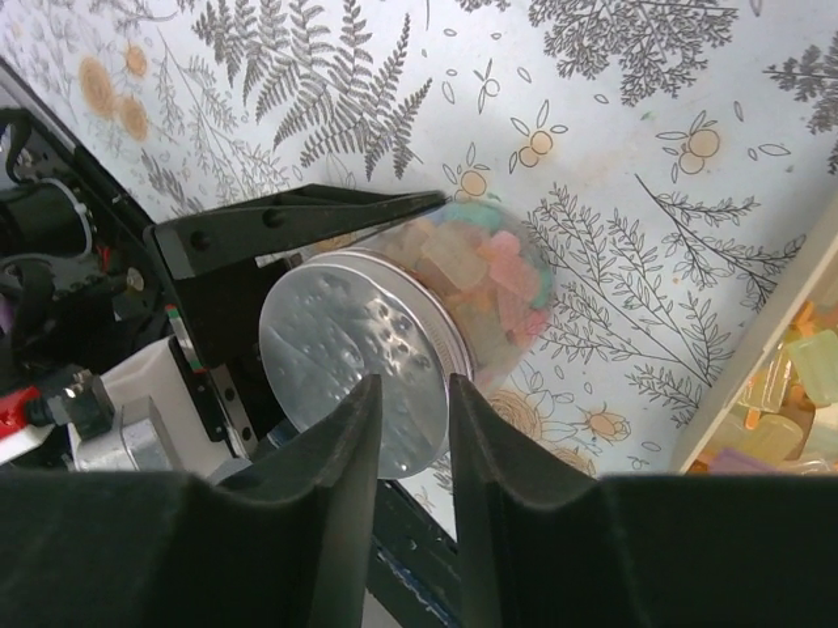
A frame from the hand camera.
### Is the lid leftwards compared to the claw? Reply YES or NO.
YES

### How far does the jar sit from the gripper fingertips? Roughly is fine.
4 centimetres

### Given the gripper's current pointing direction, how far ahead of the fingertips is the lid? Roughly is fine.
3 centimetres

